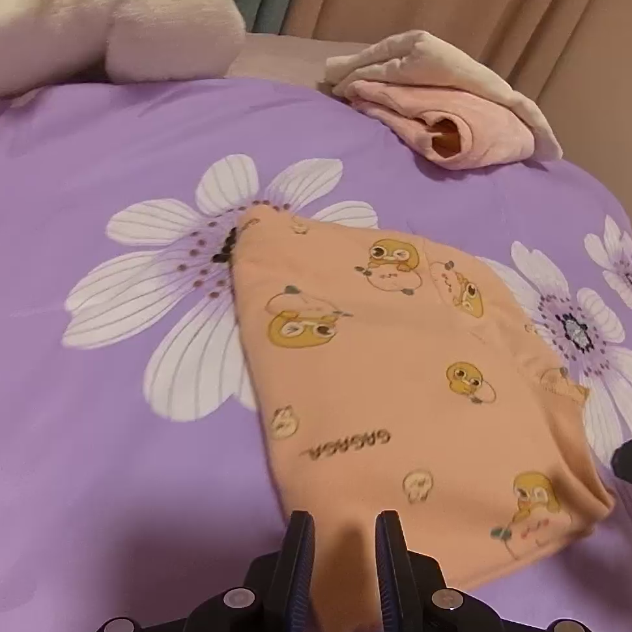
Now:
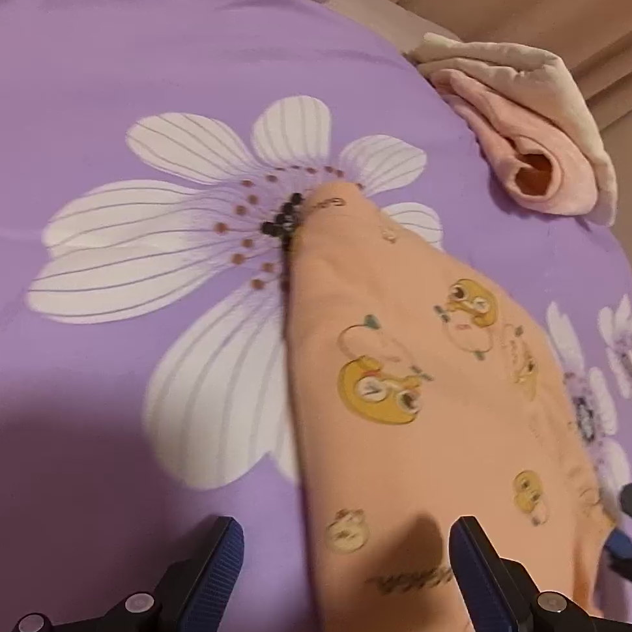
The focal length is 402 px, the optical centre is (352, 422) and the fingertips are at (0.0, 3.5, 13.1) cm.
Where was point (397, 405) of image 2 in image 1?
[314, 334]
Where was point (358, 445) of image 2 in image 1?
[283, 365]
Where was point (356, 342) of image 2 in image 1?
[279, 305]
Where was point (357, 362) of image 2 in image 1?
[280, 316]
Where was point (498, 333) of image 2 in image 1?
[426, 271]
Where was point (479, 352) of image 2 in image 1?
[408, 289]
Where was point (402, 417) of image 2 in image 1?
[318, 341]
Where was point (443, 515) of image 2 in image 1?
[365, 399]
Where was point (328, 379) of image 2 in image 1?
[260, 332]
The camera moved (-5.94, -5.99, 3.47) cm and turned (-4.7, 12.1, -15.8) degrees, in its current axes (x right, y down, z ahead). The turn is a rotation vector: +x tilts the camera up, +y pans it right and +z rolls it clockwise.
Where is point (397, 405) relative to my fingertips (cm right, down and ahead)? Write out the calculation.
Match in image 1: (314, 334)
Lens distortion: small
Without the rotation = (314, 334) rotated by (4.7, -12.1, 15.8) degrees = (257, 275)
Shift in x = 257 - 397 = -140 px
Pixels from centre = 257 - 352 = -95 px
Depth = (focal length * move right - pixels from centre * move ahead) / shift = (402 * (-5.94) - (-95) * 3.47) / (-140) = (-2387.88 - (-329.65)) / (-140) = -2058.23 / (-140) = 14.7 cm
Right of the camera = (x - centre x) * depth / focal length = (397 - 352) * 14.7 / 402 = 1.6 cm
Down from the camera = (y - centre y) * depth / focal length = (405 - 422) * 14.7 / 402 = -0.6 cm
Offset = (right, down, depth) - fingertips = (1.6, -0.6, 14.7) - (0.0, 3.5, 13.1) = (1.6, -4.1, 1.6) cm
If I closed now, would that point be between the fingertips? no
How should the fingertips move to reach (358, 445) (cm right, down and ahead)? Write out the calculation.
Match in image 1: (283, 365)
Lens distortion: small
Without the rotation = (283, 365) rotated by (4.7, -12.1, 15.8) degrees = (215, 297)
Shift in y = 297 - 445 = -148 px
Pixels from centre = 297 - 422 = -125 px
Depth = (focal length * move down - pixels from centre * move ahead) / shift = (402 * (-5.99) - (-125) * 3.47) / (-148) = (-2407.98 - (-433.75)) / (-148) = -1974.23 / (-148) = 13.3 cm
Right of the camera = (x - centre x) * depth / focal length = (358 - 352) * 13.3 / 402 = 0.2 cm
Down from the camera = (y - centre y) * depth / focal length = (445 - 422) * 13.3 / 402 = 0.8 cm
Offset = (right, down, depth) - fingertips = (0.2, 0.8, 13.3) - (0.0, 3.5, 13.1) = (0.2, -2.7, 0.2) cm
If I closed now, would that point be between the fingertips? no
